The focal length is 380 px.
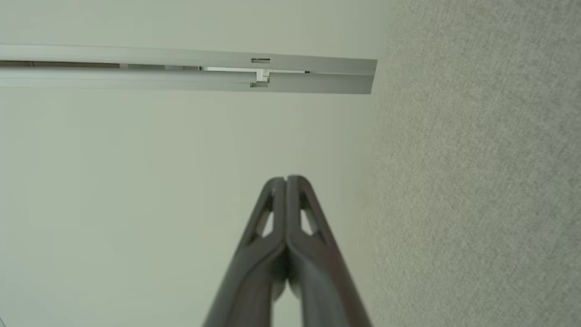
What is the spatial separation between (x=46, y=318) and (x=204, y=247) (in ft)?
1.989

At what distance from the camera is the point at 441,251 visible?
254 mm

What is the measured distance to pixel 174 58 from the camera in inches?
27.27

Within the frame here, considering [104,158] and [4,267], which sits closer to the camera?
[104,158]

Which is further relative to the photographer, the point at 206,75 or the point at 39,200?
the point at 39,200

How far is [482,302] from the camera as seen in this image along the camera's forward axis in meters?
0.214

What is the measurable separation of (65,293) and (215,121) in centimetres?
73.6

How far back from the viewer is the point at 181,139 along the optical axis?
0.800 meters

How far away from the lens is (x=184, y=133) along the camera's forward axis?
0.791 metres

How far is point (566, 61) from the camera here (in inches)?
6.33

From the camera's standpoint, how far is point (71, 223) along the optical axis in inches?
36.06

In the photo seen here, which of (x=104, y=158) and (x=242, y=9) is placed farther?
(x=104, y=158)

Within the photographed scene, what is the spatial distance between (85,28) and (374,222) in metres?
0.607

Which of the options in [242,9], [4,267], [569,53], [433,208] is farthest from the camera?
[4,267]

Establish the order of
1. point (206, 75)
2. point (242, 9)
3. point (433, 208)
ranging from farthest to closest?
point (206, 75), point (242, 9), point (433, 208)

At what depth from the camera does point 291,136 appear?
0.815 meters

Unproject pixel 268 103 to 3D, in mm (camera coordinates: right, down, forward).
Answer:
(-46, -123, 766)

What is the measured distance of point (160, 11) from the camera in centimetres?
64.2

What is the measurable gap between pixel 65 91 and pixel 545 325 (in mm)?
816

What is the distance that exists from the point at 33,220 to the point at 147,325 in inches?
19.37

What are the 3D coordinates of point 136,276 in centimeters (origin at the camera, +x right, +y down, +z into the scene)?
(-43.0, 31.5, 103.7)

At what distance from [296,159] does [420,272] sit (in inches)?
22.88

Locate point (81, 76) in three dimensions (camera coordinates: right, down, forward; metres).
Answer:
(-0.405, -0.169, 0.707)
